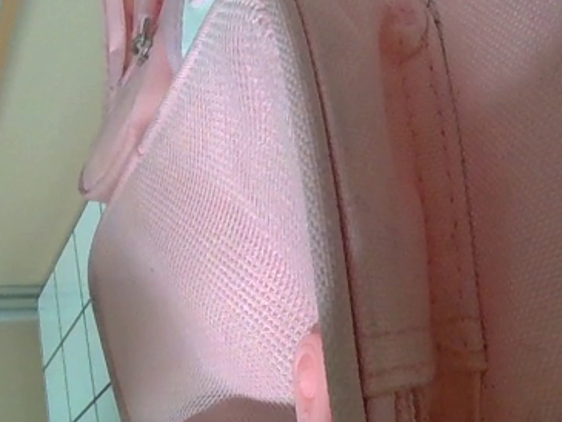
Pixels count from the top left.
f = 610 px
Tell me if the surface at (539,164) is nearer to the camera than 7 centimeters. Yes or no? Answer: No.
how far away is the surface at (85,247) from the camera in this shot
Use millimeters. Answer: 684 millimeters.
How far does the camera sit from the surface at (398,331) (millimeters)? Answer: 79 millimeters.
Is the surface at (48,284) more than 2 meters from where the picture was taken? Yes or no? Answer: No.
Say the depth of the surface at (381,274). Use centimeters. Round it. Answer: 8 centimeters.
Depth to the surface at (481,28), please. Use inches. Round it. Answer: 4 inches.
